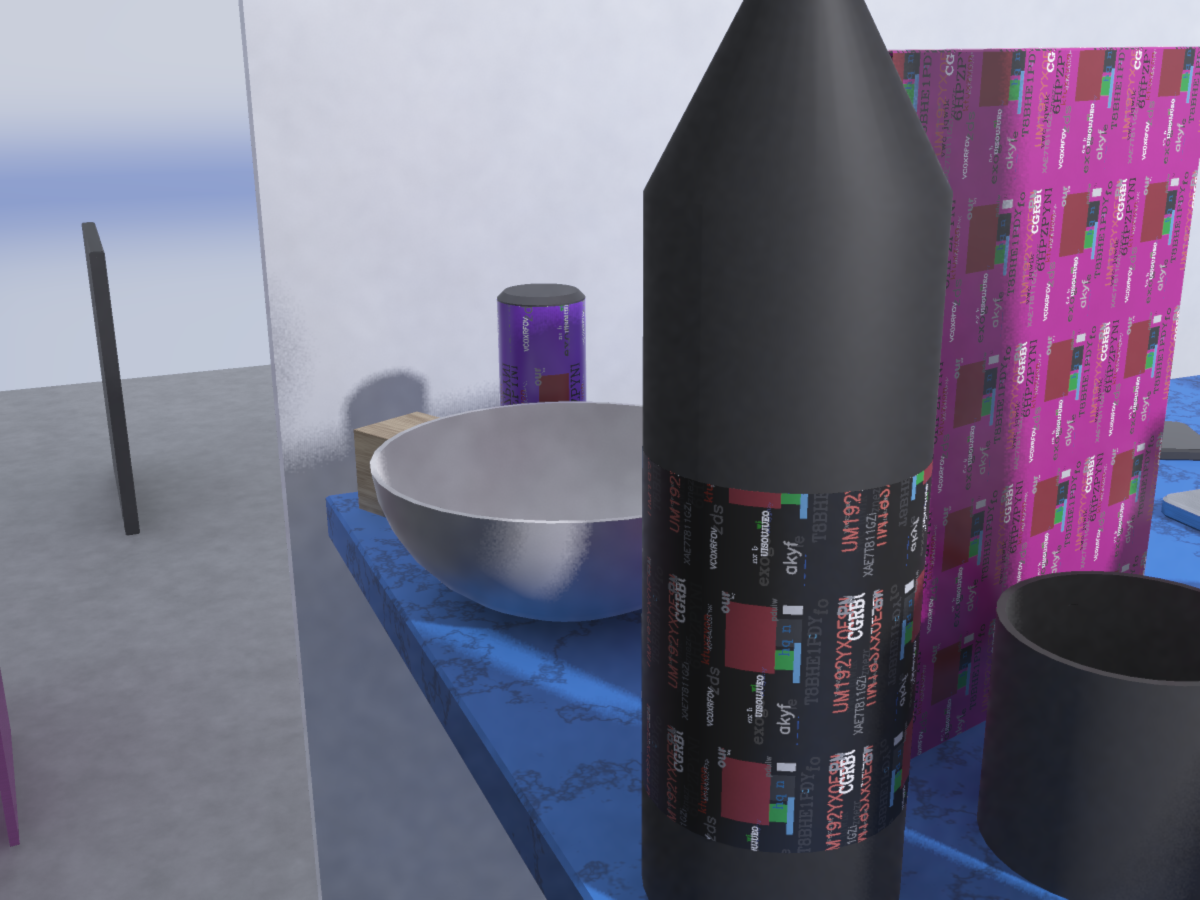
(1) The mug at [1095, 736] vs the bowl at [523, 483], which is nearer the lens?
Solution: The mug.
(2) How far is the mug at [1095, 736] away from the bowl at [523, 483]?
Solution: 15.5 inches.
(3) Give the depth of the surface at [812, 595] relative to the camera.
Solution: 14.0 inches.
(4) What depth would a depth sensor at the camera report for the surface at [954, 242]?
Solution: 17.5 inches.
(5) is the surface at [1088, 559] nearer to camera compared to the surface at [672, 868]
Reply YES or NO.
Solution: NO.
